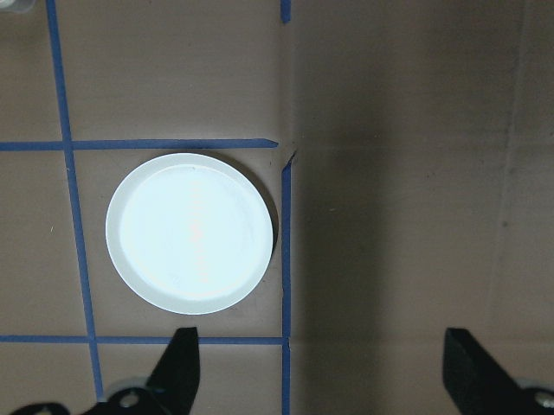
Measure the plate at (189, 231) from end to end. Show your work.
True size ~ 18.4 cm
Edge pixels: (106, 233), (272, 233)
Size in the image = 272 - 106 = 166 px
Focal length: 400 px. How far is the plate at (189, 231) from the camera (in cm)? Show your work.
Distance from the camera = focal length * true size / size in the image = 400 * 18.4 / 166 = 44.3 cm
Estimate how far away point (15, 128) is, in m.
0.434
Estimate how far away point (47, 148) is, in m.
0.437
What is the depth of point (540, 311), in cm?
46.1
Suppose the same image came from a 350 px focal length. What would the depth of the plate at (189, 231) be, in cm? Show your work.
Distance from the camera = focal length * true size / size in the image = 350 * 18.4 / 166 = 38.8 cm
